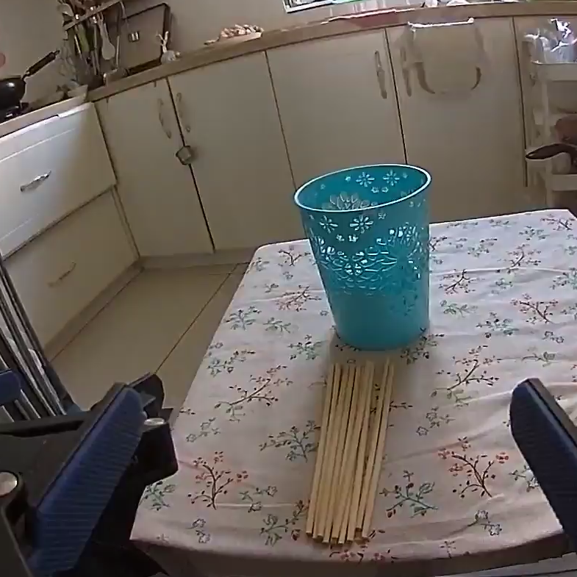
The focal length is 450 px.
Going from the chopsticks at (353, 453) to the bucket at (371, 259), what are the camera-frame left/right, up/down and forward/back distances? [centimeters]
right: 1.8 cm; up: 15.2 cm; forward: 6.2 cm
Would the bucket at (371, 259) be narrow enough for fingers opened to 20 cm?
yes
